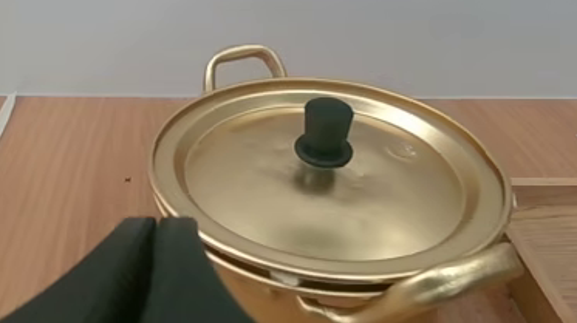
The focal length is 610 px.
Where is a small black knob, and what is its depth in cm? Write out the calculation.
Pixel: (322, 147)
Edge pixels: (322, 167), (325, 98)
Apparent size = √((325 − 322)² + (167 − 98)²) = 69 px
Physical size ≈ 3.3 cm
Depth = focal length × physical size / apparent size = 610 × 3.3 / 69 = 29.2 cm
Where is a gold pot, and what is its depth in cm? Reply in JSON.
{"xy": [348, 209], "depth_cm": 26.0}
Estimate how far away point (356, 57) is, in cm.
49.5
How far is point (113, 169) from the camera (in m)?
0.414
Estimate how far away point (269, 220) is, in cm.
25.5
